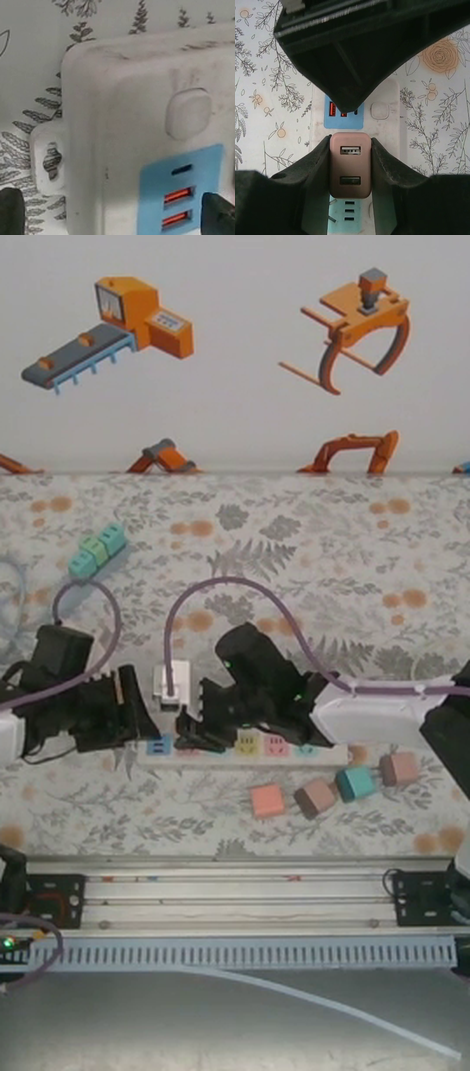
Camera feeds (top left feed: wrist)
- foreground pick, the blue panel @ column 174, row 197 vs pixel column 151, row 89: pixel column 151, row 89
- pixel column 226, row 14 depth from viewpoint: 17.6 cm
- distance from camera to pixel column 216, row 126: 15.2 cm
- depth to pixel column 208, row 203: 13.5 cm
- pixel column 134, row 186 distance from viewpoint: 14.5 cm
